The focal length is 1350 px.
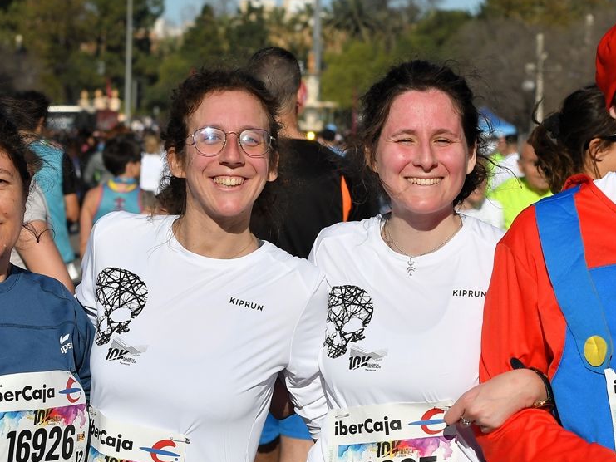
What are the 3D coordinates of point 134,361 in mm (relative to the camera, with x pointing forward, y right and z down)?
(3683, -470, 355)

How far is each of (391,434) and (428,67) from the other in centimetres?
109

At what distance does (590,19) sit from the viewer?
6329 centimetres

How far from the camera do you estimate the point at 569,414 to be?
3024 millimetres

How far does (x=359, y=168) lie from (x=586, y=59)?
195 feet

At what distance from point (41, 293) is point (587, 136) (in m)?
2.29

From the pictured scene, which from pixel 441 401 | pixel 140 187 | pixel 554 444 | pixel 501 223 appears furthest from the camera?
pixel 140 187

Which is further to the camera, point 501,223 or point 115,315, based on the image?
point 501,223

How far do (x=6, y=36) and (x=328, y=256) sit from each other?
70.8 metres

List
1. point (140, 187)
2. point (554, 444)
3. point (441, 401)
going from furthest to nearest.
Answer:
point (140, 187), point (441, 401), point (554, 444)

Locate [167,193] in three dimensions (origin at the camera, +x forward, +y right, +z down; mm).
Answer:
(4166, -431, -116)

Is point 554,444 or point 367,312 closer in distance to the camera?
point 554,444

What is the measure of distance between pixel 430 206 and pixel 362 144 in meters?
0.50

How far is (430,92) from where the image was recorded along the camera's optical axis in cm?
383

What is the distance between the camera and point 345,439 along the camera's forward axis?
3676mm

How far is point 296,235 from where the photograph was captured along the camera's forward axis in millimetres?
5938

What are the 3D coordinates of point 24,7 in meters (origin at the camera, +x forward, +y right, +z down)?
(74.89, -15.55, -12.32)

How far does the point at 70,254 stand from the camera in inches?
427

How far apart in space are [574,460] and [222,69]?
186cm

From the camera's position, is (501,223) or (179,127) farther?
(501,223)

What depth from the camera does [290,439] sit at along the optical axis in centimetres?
551

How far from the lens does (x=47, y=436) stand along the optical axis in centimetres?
339

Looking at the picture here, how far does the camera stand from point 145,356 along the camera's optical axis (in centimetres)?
368
